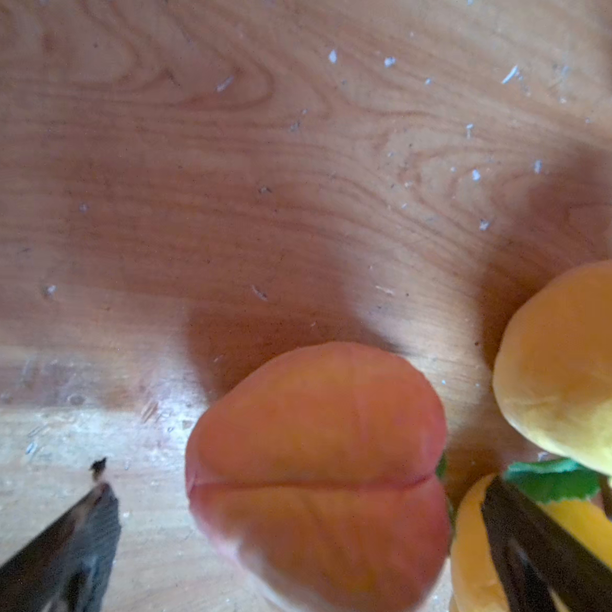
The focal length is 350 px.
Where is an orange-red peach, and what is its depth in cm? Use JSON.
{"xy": [317, 476], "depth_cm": 7.5}
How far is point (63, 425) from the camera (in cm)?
11.2
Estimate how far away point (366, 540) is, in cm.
7.2
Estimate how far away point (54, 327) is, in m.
0.103
